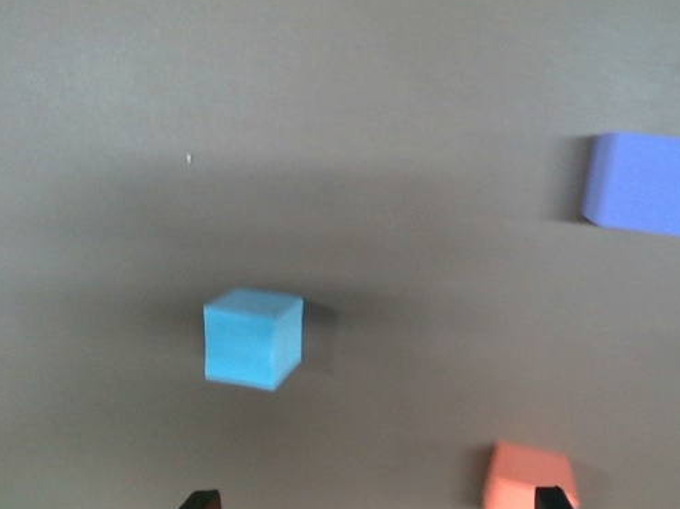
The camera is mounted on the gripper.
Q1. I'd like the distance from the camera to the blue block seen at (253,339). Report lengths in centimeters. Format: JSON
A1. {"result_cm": 40.2}

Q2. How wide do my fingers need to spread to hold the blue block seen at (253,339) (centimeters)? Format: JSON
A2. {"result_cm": 7.9}

